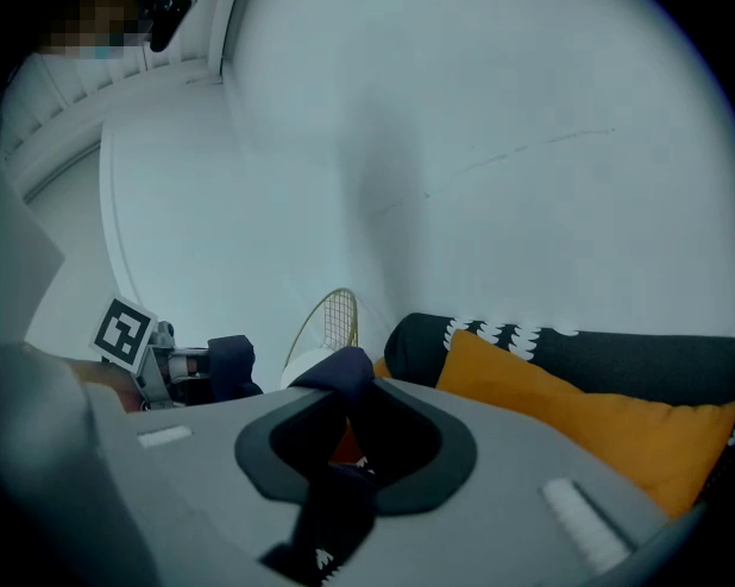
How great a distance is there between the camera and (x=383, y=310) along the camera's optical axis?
0.60 meters

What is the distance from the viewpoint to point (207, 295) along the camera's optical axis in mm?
811

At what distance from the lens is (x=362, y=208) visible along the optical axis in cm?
46.1

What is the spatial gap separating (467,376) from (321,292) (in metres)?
0.77

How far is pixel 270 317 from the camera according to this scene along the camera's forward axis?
101.3cm

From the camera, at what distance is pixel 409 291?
1.551ft

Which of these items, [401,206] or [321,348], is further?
[321,348]

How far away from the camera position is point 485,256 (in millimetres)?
292

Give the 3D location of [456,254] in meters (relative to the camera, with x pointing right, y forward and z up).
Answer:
(0.177, 0.336, 0.077)

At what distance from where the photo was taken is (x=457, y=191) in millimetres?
277

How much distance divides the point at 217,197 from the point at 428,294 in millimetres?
1234

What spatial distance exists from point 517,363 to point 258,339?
1.18 metres

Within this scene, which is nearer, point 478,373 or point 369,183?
point 478,373

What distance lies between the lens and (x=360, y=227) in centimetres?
50.0

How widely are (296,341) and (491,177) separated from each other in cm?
98.5

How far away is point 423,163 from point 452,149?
62 millimetres

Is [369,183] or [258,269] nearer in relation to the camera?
[369,183]

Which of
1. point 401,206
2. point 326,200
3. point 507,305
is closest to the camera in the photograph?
point 507,305

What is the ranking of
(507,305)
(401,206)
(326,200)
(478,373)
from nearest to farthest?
(478,373) → (507,305) → (401,206) → (326,200)

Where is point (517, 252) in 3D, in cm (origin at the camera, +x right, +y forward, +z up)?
(25.1, 24.6, 6.8)

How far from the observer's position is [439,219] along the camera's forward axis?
32.7 centimetres

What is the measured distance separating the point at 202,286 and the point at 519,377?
1296mm

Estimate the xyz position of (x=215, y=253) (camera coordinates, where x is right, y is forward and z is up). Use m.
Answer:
(-0.860, 0.827, 0.228)
